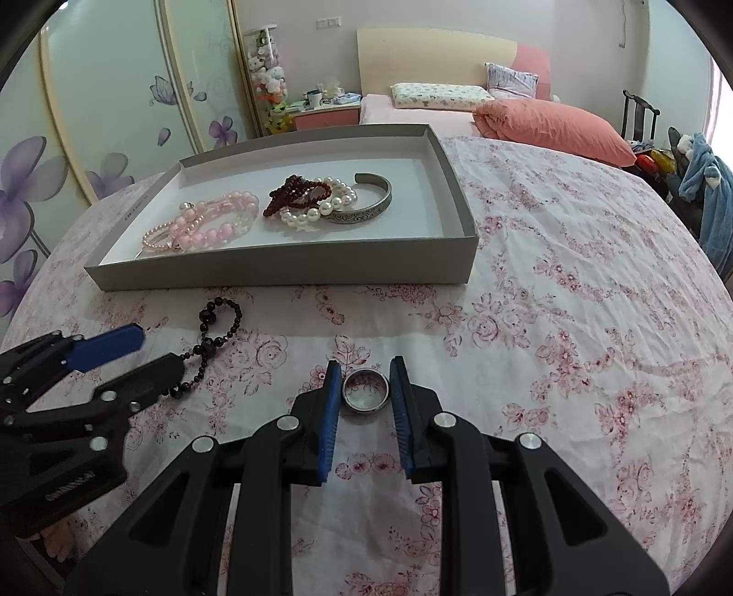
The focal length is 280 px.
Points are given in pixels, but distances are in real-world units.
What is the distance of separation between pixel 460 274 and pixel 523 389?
0.071 meters

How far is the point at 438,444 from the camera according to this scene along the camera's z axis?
0.070m

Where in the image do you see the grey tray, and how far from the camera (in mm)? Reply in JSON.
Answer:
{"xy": [284, 275], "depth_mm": 158}

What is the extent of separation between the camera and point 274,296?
164 mm

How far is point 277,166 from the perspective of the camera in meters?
0.284

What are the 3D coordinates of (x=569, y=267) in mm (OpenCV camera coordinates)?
(142, -21, 160)

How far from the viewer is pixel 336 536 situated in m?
0.082

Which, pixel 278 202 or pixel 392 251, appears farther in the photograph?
pixel 278 202

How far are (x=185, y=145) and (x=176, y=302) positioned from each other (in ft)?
5.040

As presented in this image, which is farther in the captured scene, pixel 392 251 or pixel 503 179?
pixel 503 179

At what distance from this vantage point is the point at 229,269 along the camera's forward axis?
0.508 feet

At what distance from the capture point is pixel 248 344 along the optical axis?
14.4 cm

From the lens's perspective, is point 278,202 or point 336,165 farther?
point 336,165

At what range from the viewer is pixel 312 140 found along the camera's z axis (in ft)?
0.923

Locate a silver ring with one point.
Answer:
(365, 390)

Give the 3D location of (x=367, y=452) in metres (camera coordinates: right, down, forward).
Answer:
(0.001, 0.065, 0.105)

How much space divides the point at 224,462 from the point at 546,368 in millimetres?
143

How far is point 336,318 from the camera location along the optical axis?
0.151 metres

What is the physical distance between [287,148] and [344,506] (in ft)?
1.088
